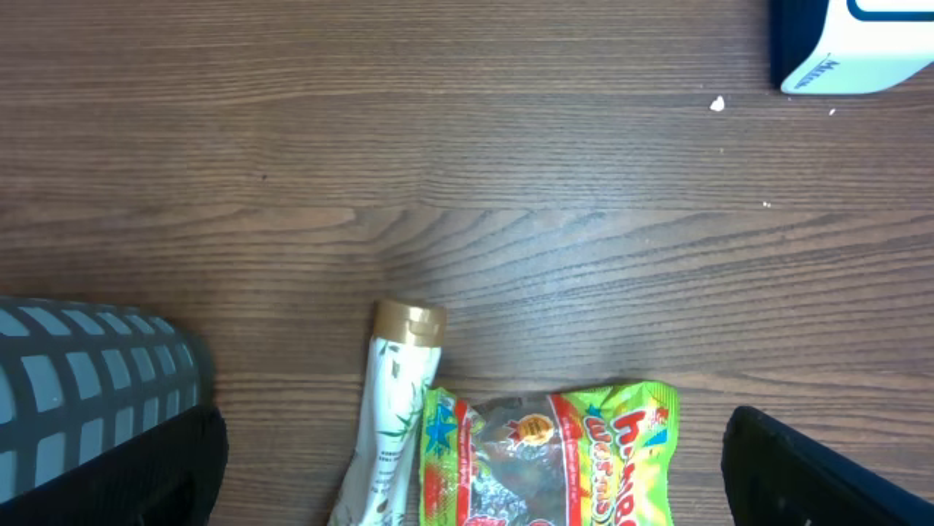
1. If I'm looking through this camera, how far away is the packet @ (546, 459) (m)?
0.305
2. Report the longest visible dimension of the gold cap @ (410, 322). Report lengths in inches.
1.8
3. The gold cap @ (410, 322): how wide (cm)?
2.7
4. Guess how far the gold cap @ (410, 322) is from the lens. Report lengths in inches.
11.9
